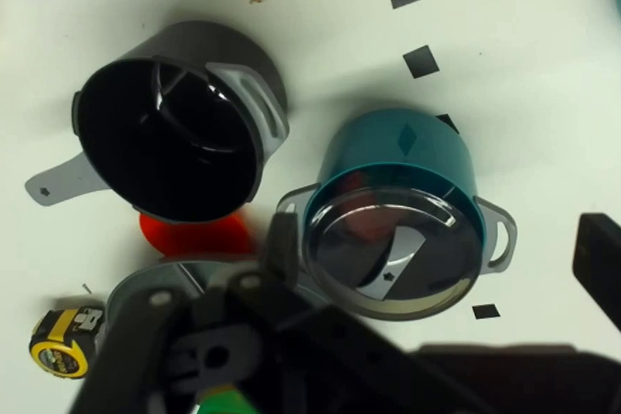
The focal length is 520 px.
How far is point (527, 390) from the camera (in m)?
0.086
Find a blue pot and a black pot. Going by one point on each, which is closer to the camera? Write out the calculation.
Blue pot: pixel (396, 220), depth: about 30.3 cm
Black pot: pixel (180, 119), depth: about 37.8 cm
Compare the depths: 30.3 < 37.8
Closer: blue pot
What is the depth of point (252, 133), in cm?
28.5
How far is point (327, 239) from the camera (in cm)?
31.7
